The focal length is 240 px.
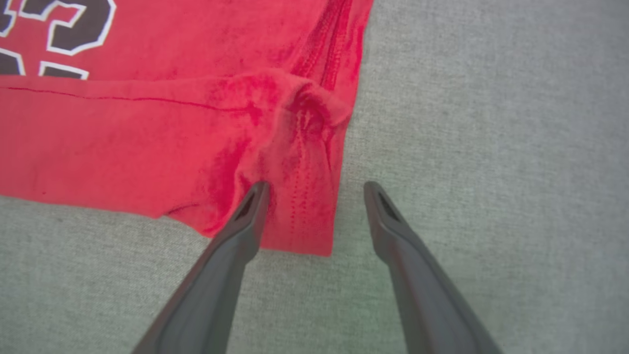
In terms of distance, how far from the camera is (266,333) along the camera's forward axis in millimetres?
113

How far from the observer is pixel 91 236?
0.114 metres

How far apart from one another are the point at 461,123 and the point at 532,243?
0.073 metres

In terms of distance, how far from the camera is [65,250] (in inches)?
4.45

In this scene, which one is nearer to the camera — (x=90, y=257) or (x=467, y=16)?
(x=90, y=257)

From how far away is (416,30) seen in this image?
0.133 m

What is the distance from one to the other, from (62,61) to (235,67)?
3.62 inches

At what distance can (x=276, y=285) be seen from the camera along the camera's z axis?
0.375 feet

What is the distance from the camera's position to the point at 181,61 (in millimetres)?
120

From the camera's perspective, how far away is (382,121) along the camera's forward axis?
124 mm

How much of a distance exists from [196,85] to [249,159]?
47 millimetres

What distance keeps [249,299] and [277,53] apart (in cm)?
12.3

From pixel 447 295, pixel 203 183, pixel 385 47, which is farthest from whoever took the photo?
pixel 385 47

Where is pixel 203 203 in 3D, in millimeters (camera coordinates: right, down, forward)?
(-50, 13, 110)

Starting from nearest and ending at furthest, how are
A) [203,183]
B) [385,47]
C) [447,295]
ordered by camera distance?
[447,295]
[203,183]
[385,47]

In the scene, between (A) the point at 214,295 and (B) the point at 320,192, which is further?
(B) the point at 320,192

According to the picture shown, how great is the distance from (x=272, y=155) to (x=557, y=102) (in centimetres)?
16.4

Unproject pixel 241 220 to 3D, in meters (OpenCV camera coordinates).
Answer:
(-0.025, 0.016, 0.084)

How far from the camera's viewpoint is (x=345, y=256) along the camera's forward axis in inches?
4.58

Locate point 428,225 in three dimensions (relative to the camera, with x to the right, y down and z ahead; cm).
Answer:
(5.8, 2.5, 11.9)

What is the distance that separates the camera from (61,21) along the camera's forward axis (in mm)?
120

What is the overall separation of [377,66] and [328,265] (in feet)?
0.347
